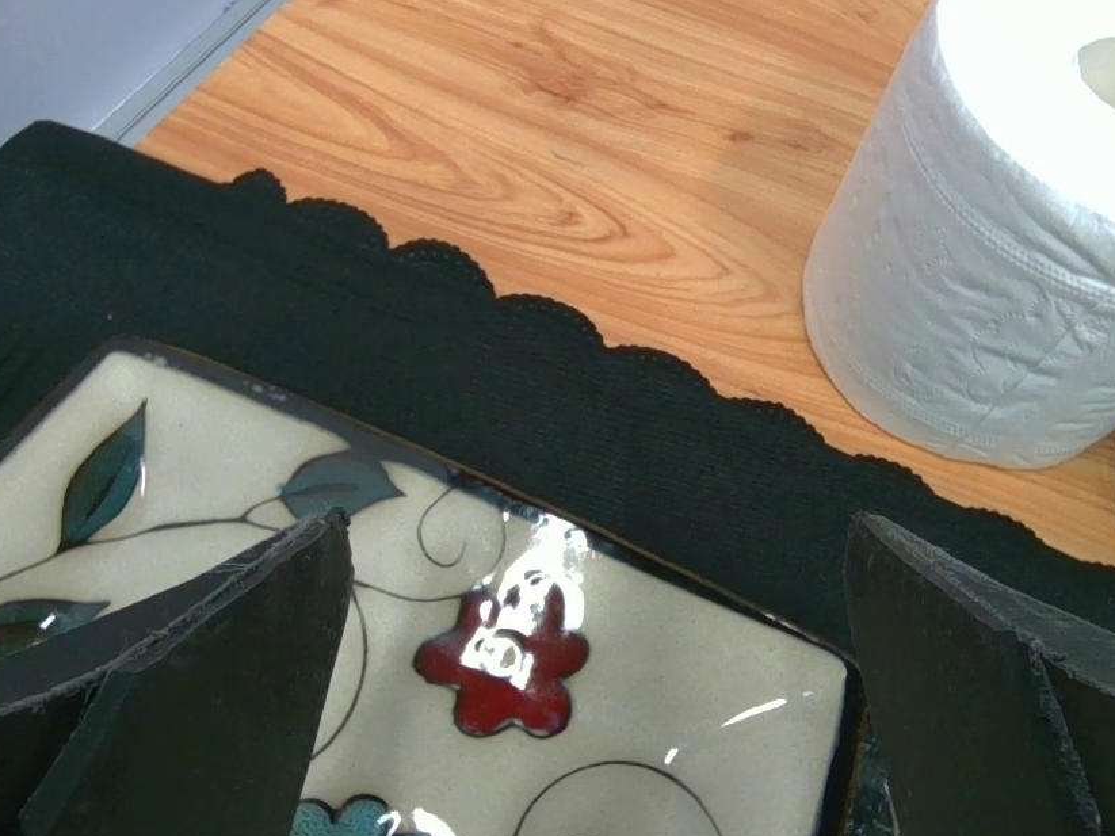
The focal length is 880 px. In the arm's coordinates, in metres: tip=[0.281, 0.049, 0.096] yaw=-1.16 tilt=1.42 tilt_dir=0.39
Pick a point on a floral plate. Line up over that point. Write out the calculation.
Floral plate: pixel (398, 706)
Spot straight below the gripper: (564, 655)
Gap right in the image ~ -0.037 m
Gap up in the image ~ -0.012 m
Image right, in the arm's axes = (cos(yaw), sin(yaw)) = (cos(-1.16), sin(-1.16)) = (0.399, -0.917)
Image up, in the arm's axes = (-sin(yaw), cos(yaw)) = (0.917, 0.399)
Move = gap right * image right + gap up * image up = -0.037 * (0.399, -0.917) + (-0.012) * (0.917, 0.399) = (-0.026, 0.029) m
Goal = tip + move = (0.281, 0.049) + (-0.026, 0.029) = (0.255, 0.078) m
Distance to move = sqrt((-0.026)**2 + 0.029**2) = 0.039 m
Lined up before moving (within 0.02 m)? 0.039 >= 0.02, so no
